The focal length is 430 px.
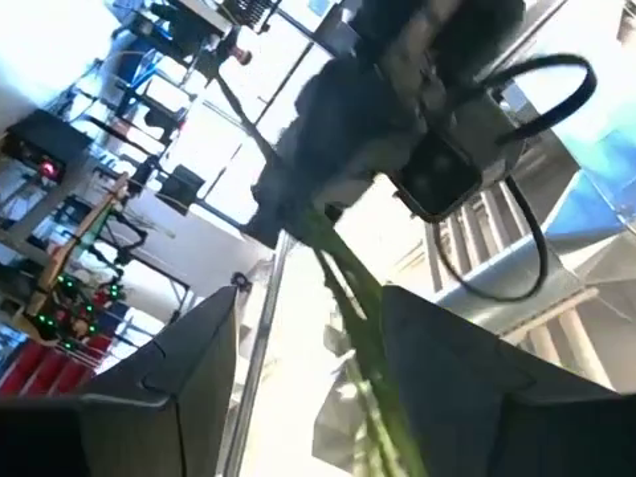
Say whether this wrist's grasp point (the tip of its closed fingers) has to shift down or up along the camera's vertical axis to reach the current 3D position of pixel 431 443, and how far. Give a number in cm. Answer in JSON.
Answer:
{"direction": "down", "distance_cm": 2.2}

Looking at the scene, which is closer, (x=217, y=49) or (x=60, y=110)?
(x=60, y=110)

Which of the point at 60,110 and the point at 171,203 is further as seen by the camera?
the point at 171,203

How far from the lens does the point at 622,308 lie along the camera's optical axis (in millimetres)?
1879

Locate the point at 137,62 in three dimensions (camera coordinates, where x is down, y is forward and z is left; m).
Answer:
(-1.825, 4.290, 1.878)

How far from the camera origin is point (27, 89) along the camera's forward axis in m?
2.727

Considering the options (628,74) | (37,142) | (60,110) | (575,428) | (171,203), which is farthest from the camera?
(171,203)

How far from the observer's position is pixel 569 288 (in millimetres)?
1865

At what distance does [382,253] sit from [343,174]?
346.2cm

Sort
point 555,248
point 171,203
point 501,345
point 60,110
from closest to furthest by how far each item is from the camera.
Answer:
1. point 501,345
2. point 555,248
3. point 60,110
4. point 171,203

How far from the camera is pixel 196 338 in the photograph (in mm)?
73

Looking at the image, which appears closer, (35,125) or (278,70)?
(35,125)

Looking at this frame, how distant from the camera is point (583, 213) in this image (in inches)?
69.79

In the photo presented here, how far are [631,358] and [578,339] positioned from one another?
188 mm

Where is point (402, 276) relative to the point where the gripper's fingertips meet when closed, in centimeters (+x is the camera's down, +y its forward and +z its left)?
(27.0, 326.1, -63.4)

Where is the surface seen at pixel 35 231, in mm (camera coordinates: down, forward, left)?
(-52, 2908, 2029)

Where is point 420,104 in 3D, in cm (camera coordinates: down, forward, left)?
(-6.3, 20.5, -4.8)

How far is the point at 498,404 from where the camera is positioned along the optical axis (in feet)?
0.212

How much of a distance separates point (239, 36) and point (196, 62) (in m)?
0.514

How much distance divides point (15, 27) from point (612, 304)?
3251mm

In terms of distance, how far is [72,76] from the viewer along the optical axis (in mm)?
3291

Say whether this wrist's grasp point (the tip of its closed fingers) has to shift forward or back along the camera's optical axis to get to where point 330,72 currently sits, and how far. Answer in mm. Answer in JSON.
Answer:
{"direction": "forward", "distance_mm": 88}

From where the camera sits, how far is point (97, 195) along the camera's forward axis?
3.685m

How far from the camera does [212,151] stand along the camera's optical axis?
5.078 m

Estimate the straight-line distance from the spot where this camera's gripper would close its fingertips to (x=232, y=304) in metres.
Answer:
0.027

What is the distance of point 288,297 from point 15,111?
267.7 centimetres

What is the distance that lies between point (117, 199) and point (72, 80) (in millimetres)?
1034
